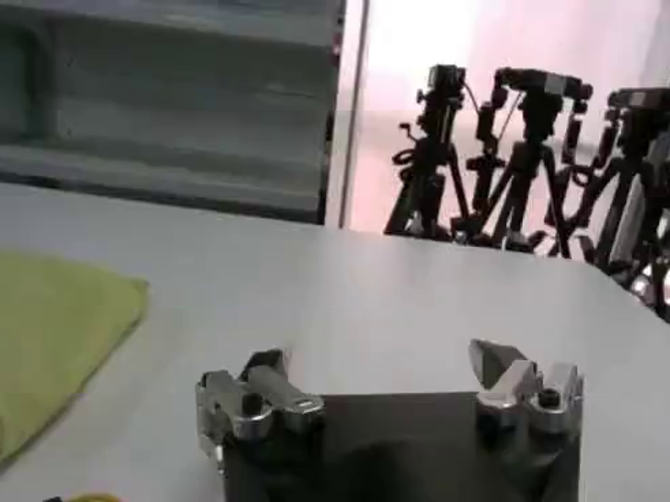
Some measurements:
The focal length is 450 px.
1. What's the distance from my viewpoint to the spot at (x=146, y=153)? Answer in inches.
52.4
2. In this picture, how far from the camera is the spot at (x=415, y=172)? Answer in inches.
44.9
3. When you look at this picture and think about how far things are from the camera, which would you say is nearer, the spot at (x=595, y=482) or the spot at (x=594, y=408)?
spot at (x=595, y=482)
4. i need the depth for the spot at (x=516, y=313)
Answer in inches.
16.2
